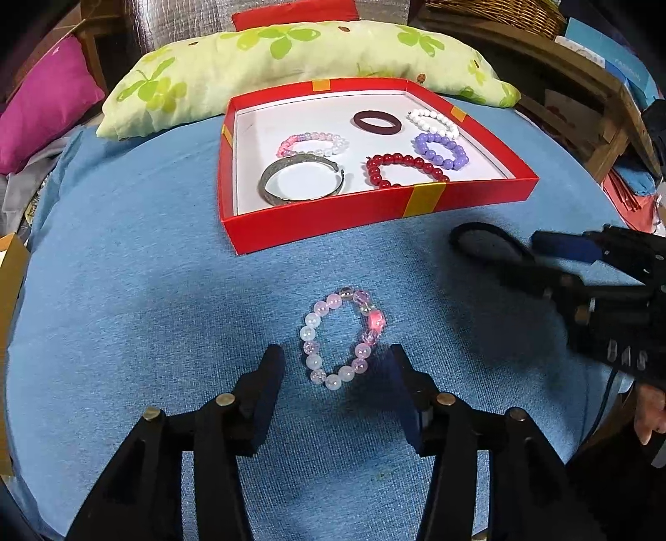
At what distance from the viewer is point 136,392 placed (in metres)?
0.11

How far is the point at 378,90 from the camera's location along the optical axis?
0.30 meters

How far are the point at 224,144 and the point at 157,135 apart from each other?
248mm

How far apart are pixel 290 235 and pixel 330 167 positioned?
82 mm

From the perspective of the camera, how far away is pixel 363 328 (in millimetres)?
132

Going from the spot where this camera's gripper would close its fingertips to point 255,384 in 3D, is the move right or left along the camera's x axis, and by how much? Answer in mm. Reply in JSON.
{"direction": "left", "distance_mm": 28}

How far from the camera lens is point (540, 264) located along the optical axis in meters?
0.11

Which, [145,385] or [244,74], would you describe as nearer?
[145,385]

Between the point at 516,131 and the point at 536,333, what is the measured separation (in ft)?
1.31

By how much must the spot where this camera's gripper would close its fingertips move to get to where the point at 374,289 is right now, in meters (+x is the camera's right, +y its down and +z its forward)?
(0.024, -0.033, 0.012)

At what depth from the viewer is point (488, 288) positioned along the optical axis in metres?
0.14

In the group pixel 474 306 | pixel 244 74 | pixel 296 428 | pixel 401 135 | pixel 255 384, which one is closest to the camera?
pixel 255 384

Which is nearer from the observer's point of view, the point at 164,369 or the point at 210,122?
the point at 164,369

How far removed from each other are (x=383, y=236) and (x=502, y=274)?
88mm

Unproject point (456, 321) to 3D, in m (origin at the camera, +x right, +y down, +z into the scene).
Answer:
(0.070, 0.020, 0.133)

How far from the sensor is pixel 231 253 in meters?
0.16

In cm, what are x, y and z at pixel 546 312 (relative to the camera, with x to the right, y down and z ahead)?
(15.0, 1.9, 13.3)

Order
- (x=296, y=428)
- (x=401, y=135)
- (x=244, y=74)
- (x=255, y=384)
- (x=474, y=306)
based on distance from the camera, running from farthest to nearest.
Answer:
(x=244, y=74) > (x=401, y=135) > (x=474, y=306) > (x=296, y=428) > (x=255, y=384)

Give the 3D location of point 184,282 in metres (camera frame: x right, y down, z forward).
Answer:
(-0.096, -0.002, 0.146)

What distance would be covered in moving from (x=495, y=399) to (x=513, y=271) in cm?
7.9

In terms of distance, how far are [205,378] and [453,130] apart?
1.079 ft

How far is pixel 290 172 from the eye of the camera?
0.629ft

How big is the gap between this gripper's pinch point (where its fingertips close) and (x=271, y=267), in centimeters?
6.2

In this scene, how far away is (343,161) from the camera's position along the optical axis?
0.650 ft

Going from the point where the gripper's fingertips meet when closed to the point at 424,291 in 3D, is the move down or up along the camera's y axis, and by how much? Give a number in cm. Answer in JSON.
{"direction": "up", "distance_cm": 3.1}

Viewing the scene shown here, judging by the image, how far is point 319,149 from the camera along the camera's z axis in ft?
0.67

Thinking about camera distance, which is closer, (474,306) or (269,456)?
(269,456)
